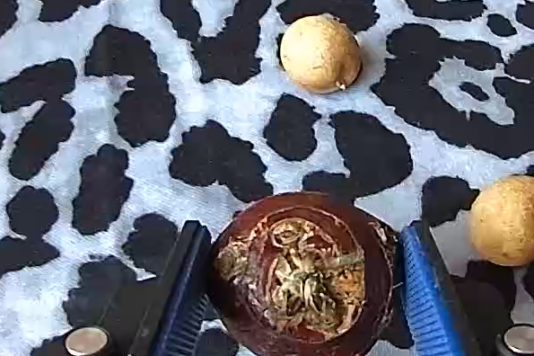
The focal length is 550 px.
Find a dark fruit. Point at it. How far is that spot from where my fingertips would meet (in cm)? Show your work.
Where the fingertips would meet: at (301, 243), depth ≈ 13.1 cm
Dark fruit: at (304, 270), depth ≈ 10.4 cm
Ahead = object depth - fingertip depth = 10.4 - 13.1 = -2.7 cm
Right of the fingertips ≈ 0.1 cm
Down from the fingertips ≈ -0.2 cm
Distance = √(ahead² + right² + down²) = √((-2.7)² + 0.1² + (-0.2)²) = 2.7 cm
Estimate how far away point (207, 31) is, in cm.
21.8
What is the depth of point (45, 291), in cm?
14.6
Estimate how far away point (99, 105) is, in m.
0.194
